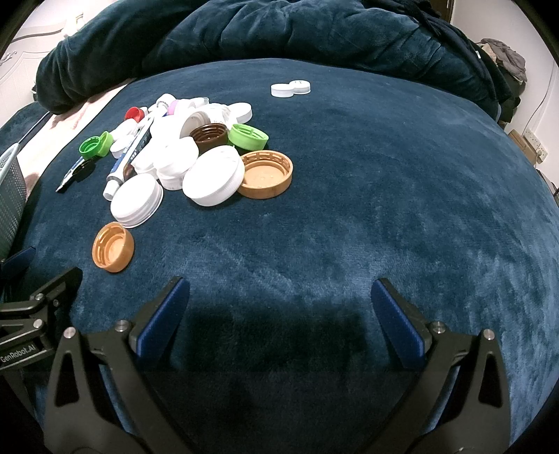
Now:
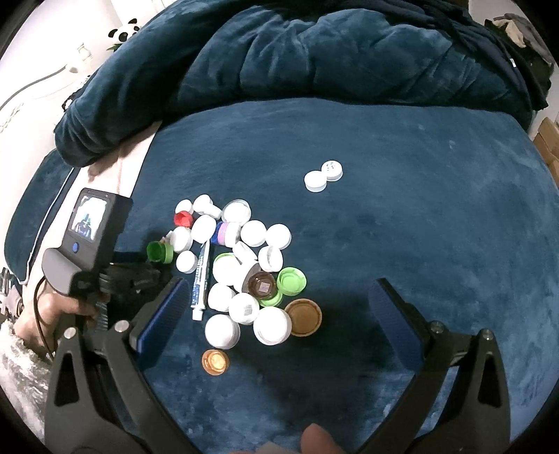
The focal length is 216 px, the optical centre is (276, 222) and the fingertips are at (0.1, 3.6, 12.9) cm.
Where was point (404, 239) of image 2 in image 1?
[380, 128]
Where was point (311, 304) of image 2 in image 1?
[274, 156]
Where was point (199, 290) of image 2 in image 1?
[122, 159]
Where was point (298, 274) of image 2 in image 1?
[257, 133]
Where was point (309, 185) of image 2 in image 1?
[275, 93]
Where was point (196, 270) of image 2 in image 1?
[128, 144]
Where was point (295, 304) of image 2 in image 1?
[251, 157]
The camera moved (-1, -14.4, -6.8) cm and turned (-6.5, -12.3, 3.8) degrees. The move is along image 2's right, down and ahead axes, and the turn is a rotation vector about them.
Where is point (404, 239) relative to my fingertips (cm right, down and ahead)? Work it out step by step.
In image 1: (380, 128)
Lens distortion: too large to triangulate
Depth by eye ~ 21.7 cm
Right of the camera ~ 14.8 cm
Down from the camera ~ 1.9 cm
Offset = (right, down, depth) - fingertips = (14.8, 1.9, 21.7) - (0.1, 3.6, 12.9) = (14.7, -1.7, 8.8) cm
Would closing now pinch that exact spot? no
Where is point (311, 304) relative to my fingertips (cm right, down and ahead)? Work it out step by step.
In image 1: (274, 156)
Lens distortion: small
Without the rotation = (274, 156) rotated by (6.5, 12.3, -3.8) degrees = (316, 125)
Parallax in y = 125 - 304 = -179 px
Pixels from centre = 125 - 222 = -97 px
Depth = (focal length * move down - pixels from centre * move ahead) / parallax = (216 * (-14.4) - (-97) * (-6.8)) / (-179) = (-3110.4 - 659.6) / (-179) = -3770 / (-179) = 21.1 cm
Right of the camera ~ 3.6 cm
Down from the camera ~ 8.5 cm
Offset = (right, down, depth) - fingertips = (3.6, 8.5, 21.1) - (0.1, 3.6, 12.9) = (3.5, 4.9, 8.2) cm
Would closing now pinch that exact spot? no
